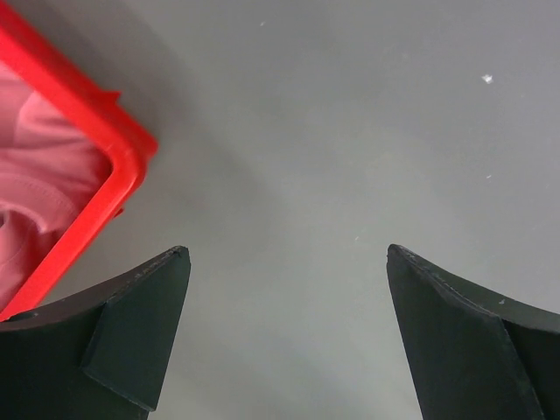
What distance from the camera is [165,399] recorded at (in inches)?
13.39

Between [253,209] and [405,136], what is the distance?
12.6cm

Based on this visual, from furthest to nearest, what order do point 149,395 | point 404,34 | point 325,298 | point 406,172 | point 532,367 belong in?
1. point 325,298
2. point 406,172
3. point 404,34
4. point 149,395
5. point 532,367

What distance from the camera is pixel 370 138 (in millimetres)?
248

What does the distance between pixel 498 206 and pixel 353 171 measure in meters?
0.116

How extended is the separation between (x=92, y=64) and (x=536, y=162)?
328 mm

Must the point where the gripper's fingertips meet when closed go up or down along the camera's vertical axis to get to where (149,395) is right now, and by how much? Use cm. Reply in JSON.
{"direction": "down", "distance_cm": 3.9}

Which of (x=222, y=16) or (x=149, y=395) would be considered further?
(x=222, y=16)

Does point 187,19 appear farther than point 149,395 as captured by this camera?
Yes

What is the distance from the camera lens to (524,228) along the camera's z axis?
265 millimetres

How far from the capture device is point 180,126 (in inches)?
9.86

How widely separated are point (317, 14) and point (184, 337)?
28.6 cm

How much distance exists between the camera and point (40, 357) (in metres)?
0.061

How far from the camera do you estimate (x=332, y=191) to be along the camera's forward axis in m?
0.262

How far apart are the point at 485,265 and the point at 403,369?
12.2 cm

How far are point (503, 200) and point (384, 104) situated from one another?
0.392 ft

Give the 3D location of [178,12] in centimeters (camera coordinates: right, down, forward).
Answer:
(-7.0, -13.2, 22.5)

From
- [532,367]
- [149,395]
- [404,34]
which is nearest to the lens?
[532,367]

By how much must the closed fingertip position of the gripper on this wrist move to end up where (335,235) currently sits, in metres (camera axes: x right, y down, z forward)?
(0.040, 0.001, 0.125)

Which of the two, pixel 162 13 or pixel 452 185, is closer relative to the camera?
pixel 162 13

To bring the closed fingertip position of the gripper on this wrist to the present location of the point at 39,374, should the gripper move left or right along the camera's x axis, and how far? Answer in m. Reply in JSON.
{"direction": "left", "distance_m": 0.046}

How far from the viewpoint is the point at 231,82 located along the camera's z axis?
0.239 m

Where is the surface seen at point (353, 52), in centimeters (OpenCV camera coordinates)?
(4.7, -10.6, 22.9)

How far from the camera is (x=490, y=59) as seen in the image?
227 millimetres

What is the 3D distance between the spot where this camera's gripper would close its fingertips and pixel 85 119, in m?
0.125

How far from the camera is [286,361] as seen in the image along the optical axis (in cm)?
31.8

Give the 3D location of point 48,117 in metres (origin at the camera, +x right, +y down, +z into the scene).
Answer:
(-0.155, -0.061, 0.222)
